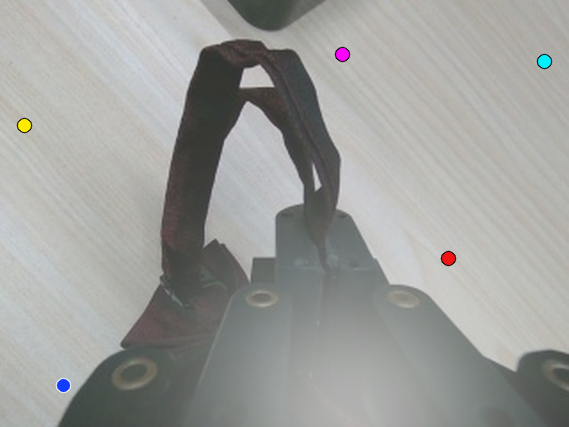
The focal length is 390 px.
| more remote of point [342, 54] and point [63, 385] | point [342, 54] |
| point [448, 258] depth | 23 cm |
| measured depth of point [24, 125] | 17 cm |
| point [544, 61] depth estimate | 29 cm |
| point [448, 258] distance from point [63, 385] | 21 cm |
